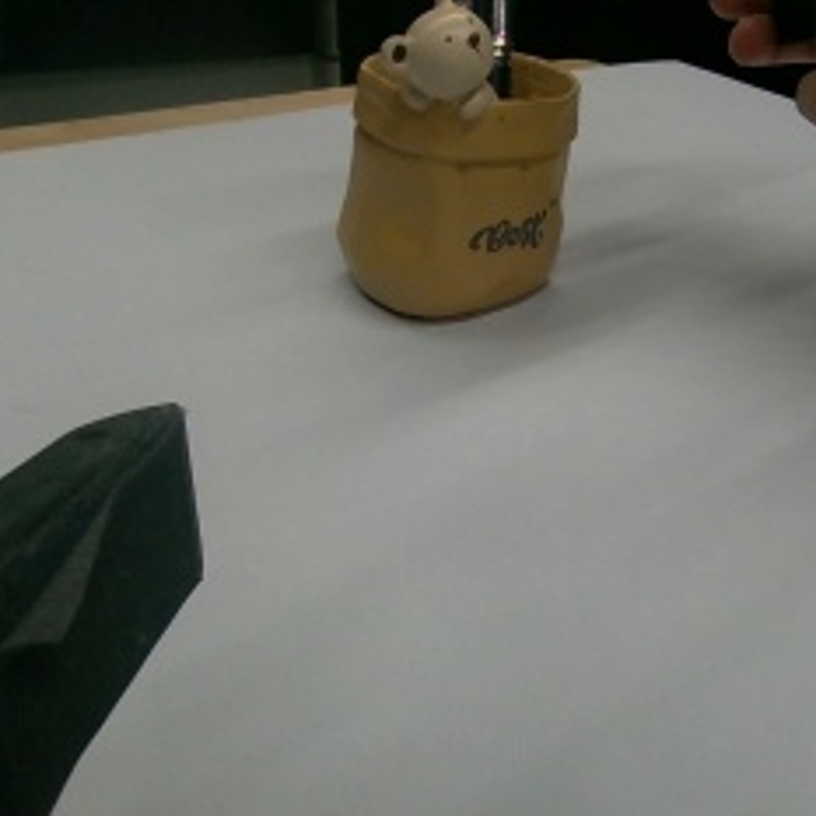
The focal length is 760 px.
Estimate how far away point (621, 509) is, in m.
0.210
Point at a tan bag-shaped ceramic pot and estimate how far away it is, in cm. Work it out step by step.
Pixel: (450, 218)
Opposite edges: (353, 172), (558, 197)
Size in the image = √((558 − 353)² + (197 − 172)²) = 207 px
True size ≈ 7.3 cm
Depth = focal length × true size / size in the image = 760 × 7.3 / 207 = 26.8 cm
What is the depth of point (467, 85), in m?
0.225
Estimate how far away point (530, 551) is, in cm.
19.5
